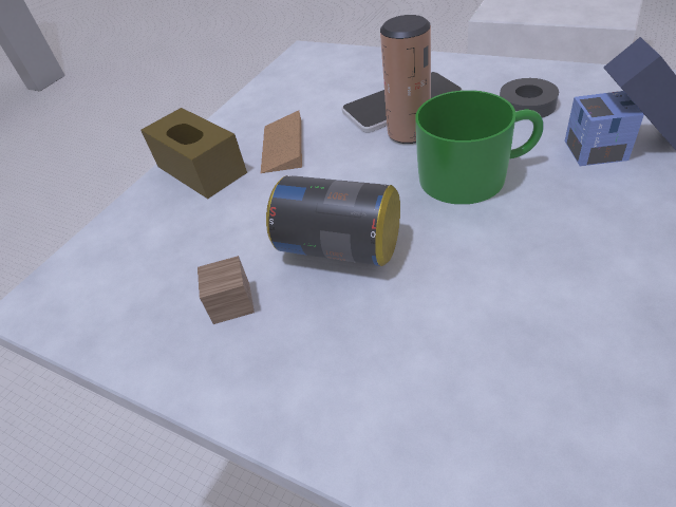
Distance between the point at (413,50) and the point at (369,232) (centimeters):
22.3 cm
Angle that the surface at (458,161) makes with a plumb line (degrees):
0°
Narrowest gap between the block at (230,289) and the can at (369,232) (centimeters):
3.3 cm
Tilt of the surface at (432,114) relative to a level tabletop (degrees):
90°
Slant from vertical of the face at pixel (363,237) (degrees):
25°
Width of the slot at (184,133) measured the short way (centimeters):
3.0 cm
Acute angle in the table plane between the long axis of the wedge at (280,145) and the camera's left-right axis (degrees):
87°
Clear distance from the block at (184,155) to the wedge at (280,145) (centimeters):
1.6 cm
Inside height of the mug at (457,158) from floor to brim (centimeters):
7.3 cm
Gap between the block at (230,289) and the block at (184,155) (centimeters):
14.9 cm
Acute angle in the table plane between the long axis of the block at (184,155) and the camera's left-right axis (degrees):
44°
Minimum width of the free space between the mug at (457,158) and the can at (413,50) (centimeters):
3.4 cm
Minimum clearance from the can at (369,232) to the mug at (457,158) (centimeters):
5.5 cm
